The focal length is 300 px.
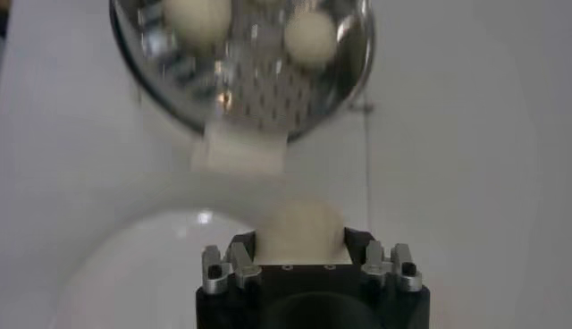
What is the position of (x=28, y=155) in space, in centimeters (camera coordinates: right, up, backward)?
(-33.6, 1.9, -37.7)

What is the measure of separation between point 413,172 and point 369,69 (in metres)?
0.249

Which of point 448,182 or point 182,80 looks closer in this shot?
point 182,80

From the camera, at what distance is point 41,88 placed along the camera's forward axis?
1.290 feet

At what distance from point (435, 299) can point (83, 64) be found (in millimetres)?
643

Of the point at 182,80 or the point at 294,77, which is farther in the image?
the point at 294,77

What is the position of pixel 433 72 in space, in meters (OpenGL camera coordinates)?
(0.255, 0.170, -0.512)

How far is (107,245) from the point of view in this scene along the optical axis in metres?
0.385

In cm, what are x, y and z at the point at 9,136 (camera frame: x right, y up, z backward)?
(-35.5, 4.3, -37.2)

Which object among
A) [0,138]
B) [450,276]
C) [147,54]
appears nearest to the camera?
[147,54]

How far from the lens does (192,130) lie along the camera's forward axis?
31.3 cm

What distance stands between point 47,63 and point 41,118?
79 mm

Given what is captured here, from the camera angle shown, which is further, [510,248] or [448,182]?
[448,182]

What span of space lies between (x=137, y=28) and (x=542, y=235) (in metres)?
0.528

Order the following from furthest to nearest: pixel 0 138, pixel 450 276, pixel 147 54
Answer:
pixel 450 276 > pixel 0 138 > pixel 147 54

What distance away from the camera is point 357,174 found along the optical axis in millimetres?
599

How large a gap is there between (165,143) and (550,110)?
52.1cm

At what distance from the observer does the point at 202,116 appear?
0.330 metres

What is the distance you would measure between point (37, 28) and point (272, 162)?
0.388 metres

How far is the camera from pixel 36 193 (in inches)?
14.72

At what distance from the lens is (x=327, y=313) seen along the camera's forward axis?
12.8 cm

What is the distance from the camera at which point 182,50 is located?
32.9cm

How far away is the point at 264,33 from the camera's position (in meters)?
0.378
